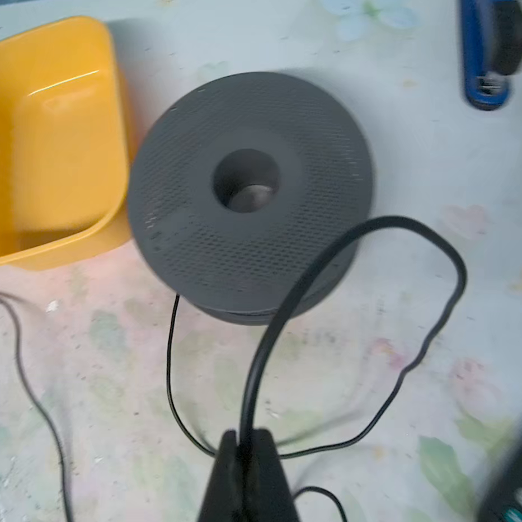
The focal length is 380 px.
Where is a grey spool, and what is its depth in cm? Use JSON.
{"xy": [253, 177], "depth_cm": 35.5}
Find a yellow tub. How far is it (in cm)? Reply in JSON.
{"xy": [45, 149], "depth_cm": 42.9}
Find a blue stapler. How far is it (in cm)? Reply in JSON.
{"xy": [496, 39], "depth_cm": 33.1}
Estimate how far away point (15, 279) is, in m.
0.382
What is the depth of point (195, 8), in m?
0.474
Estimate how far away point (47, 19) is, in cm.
50.8
